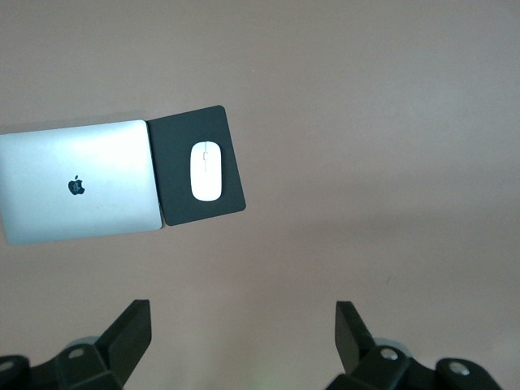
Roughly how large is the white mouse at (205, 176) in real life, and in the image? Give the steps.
True span ≈ 11.3 cm
Edges: (205, 141), (205, 201)
Span in pixels = 201 - 141 = 60 px
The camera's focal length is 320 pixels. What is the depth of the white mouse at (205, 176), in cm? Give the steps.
Depth = focal length × true span / span in pixels = 320 × 11.3 / 60 = 60.3 cm
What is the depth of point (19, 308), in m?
0.635
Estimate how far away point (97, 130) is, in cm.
58.1
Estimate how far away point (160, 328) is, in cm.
65.4
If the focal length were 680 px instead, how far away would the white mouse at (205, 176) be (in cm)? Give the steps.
Depth = focal length × true span / span in pixels = 680 × 11.3 / 60 = 128.1 cm
